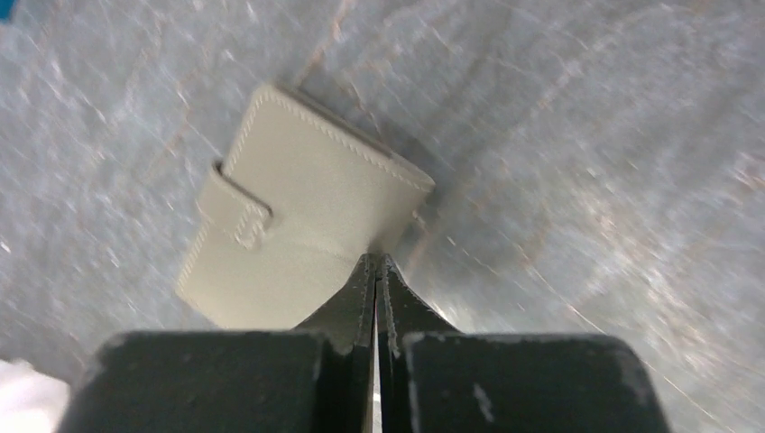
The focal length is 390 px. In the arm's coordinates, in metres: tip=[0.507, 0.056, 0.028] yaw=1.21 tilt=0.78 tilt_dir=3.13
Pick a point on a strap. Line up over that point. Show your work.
Strap: pixel (235, 212)
Going straight down, the gripper lands at: (390, 250)
Offset right in the image ≈ -0.056 m
Offset up in the image ≈ 0.018 m
Image right, in the arm's axes = (cos(yaw), sin(yaw)) = (cos(1.21), sin(1.21)) = (0.353, 0.936)
Image up, in the arm's axes = (-sin(yaw), cos(yaw)) = (-0.936, 0.353)
Move = offset right × image right + offset up × image up = -0.056 × (0.353, 0.936) + 0.018 × (-0.936, 0.353) = (-0.037, -0.046) m
Target = tip + move = (0.507, 0.056) + (-0.037, -0.046) = (0.470, 0.010) m
Distance to move = √((-0.037)² + (-0.046)²) = 0.059 m
Lined up before moving (within 0.02 m)? 0.059 ≥ 0.02, so no
